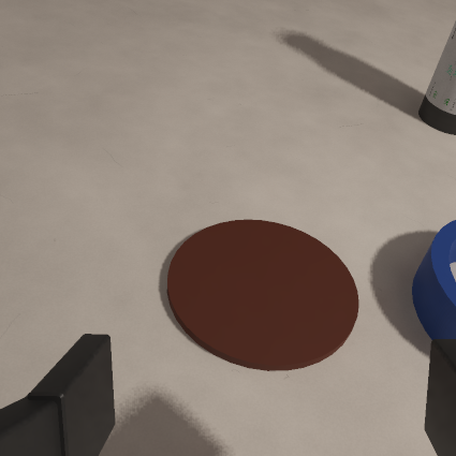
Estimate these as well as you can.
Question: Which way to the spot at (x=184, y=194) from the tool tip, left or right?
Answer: left

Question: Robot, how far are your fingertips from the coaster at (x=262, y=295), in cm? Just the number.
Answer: 9.6

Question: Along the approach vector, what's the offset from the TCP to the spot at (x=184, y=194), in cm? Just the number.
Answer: 15.2

